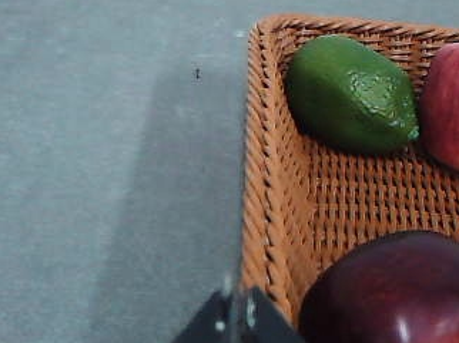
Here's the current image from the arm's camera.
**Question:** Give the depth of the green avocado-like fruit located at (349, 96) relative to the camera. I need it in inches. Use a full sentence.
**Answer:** The depth of the green avocado-like fruit located at (349, 96) is 14 in.

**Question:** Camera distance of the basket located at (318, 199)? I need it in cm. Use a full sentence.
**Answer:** The basket located at (318, 199) has a depth from the camera of 33 cm.

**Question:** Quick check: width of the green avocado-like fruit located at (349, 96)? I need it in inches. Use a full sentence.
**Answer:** The green avocado-like fruit located at (349, 96) is roughly 3 in across.

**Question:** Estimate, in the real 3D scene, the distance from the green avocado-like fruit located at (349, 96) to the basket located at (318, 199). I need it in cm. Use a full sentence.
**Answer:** The green avocado-like fruit located at (349, 96) and the basket located at (318, 199) are 6 cm apart.

